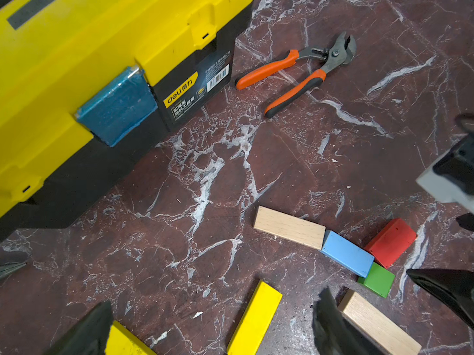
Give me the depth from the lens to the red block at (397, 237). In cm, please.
That's 28.2 centimetres.
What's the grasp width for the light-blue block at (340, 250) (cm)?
3.0 centimetres wide.
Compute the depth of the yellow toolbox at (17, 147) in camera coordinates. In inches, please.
That's 6.5 inches.
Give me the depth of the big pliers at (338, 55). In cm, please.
The camera is 34.1 centimetres from the big pliers at (338, 55).
